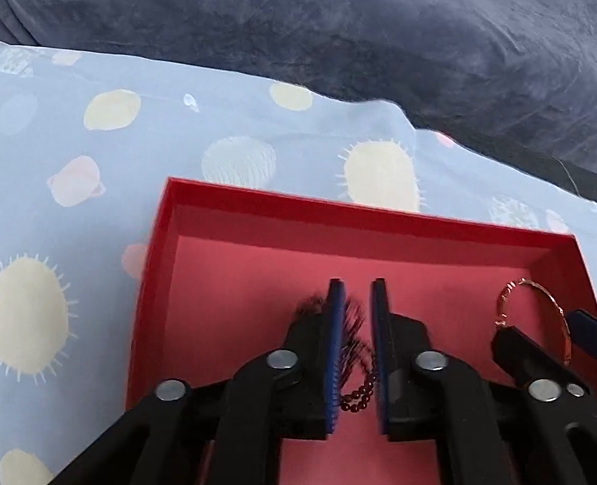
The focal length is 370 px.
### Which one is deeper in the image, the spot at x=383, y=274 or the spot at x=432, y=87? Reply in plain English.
The more distant is the spot at x=432, y=87.

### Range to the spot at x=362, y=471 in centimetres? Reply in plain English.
Roughly 15.1 cm from the viewpoint.

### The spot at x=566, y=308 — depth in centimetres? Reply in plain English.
It's 18.7 cm away.

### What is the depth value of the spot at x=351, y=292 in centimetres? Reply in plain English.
I'd say 19.3 cm.

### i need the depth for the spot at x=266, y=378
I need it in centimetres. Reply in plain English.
It's roughly 7.2 cm from the lens.

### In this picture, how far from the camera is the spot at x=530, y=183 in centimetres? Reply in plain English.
About 27.6 cm.

